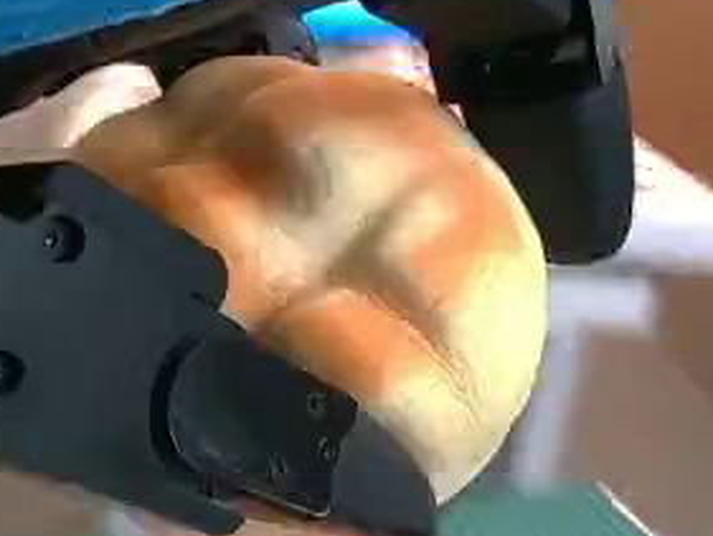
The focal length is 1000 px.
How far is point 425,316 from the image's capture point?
5.02 inches

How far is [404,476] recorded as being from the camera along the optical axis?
0.126 metres

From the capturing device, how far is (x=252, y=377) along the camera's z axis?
10.7 cm

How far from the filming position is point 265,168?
0.127 metres

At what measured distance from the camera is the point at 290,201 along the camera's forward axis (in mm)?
127

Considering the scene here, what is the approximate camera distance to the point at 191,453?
10.2cm

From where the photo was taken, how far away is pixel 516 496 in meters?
0.567

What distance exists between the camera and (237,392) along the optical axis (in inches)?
4.14
